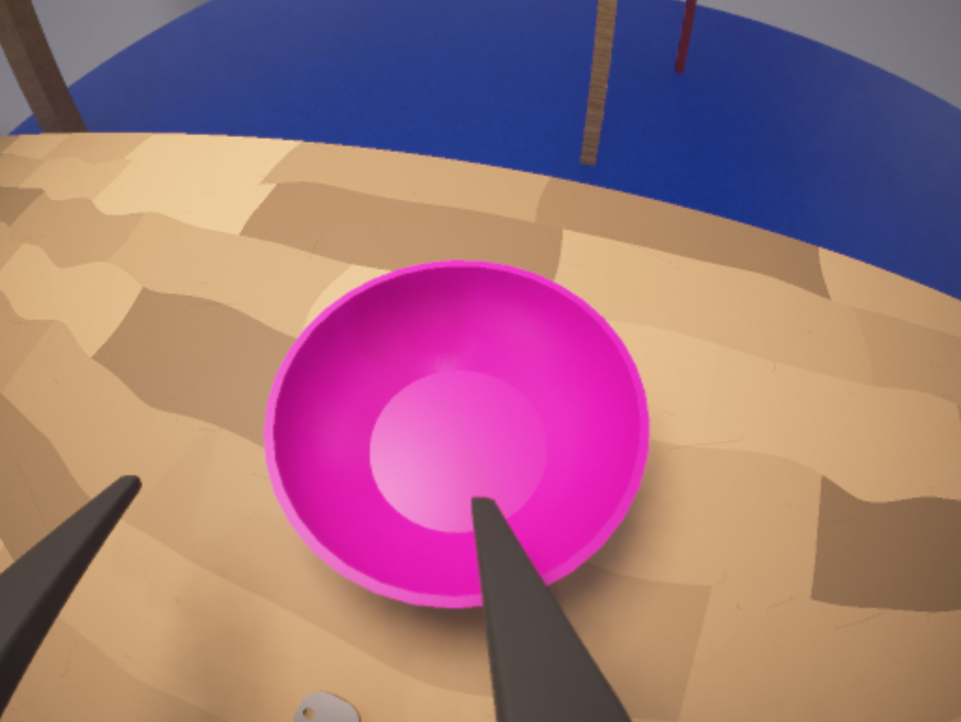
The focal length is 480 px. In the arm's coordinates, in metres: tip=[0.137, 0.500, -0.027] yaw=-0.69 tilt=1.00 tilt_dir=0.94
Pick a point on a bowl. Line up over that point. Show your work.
Bowl: at (453, 427)
Going straight down, the gripper lands at: (316, 520)
Gap right in the image: about 0.039 m
Gap up in the image: about 0.040 m
Image right, in the arm's axes = (cos(yaw), sin(yaw)) = (cos(-0.69), sin(-0.69)) = (0.771, -0.637)
Image up, in the arm's axes = (-sin(yaw), cos(yaw)) = (0.637, 0.771)
Move = gap right * image right + gap up * image up = 0.039 * (0.771, -0.637) + 0.040 * (0.637, 0.771) = (0.056, 0.006) m
Goal = tip + move = (0.137, 0.500) + (0.056, 0.006) = (0.193, 0.506) m
Distance to move = sqrt(0.056^2 + 0.006^2) = 0.056 m
Lined up before moving (within 0.02 m)? 0.056 >= 0.02, so no
